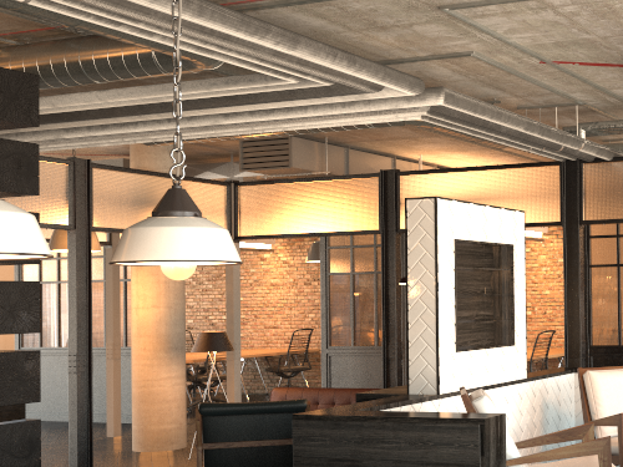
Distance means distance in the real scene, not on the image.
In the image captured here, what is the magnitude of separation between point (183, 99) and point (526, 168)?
384cm

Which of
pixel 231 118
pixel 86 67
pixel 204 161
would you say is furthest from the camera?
pixel 204 161

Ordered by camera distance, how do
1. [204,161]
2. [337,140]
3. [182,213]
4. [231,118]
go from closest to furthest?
[182,213] → [231,118] → [337,140] → [204,161]

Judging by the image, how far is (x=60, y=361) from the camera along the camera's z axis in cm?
1466

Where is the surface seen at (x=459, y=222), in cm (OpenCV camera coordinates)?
(97, -8, 706)

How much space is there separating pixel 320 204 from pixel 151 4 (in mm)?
6385

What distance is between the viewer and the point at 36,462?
254 inches

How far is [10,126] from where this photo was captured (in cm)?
662

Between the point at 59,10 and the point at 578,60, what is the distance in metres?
3.49

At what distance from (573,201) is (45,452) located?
19.2ft

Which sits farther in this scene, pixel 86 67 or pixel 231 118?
pixel 231 118

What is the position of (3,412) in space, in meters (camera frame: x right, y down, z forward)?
(-1.58, 0.99, 6.38)

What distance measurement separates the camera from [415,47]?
23.0 feet

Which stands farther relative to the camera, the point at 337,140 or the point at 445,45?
the point at 337,140

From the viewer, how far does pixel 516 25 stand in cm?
629

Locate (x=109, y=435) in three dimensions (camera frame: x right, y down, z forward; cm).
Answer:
(-210, 224, 1259)

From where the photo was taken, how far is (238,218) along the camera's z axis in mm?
11744

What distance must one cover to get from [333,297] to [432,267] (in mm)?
5495

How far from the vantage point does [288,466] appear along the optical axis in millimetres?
7370

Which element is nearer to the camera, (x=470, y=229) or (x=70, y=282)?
(x=470, y=229)

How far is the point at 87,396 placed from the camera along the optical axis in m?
10.2

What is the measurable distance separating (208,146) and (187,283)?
707cm

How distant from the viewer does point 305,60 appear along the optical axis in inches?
232
